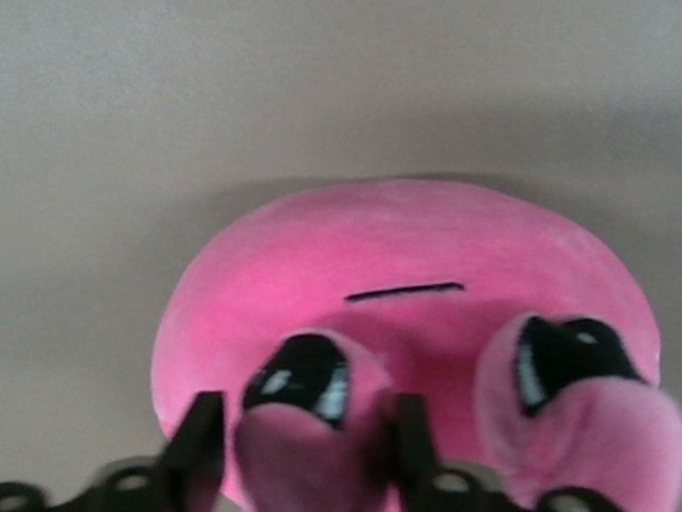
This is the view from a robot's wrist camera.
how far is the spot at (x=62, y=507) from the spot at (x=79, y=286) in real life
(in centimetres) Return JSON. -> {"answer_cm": 22.3}
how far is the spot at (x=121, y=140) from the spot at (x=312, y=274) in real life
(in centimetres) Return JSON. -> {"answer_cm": 15.4}
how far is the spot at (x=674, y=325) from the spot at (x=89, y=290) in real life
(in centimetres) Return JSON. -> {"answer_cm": 29.2}
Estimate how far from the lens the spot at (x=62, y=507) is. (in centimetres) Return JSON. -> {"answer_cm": 11.9}
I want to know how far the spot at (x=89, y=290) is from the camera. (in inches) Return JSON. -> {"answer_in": 12.8}
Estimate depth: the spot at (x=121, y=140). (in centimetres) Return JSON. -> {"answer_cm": 30.7}
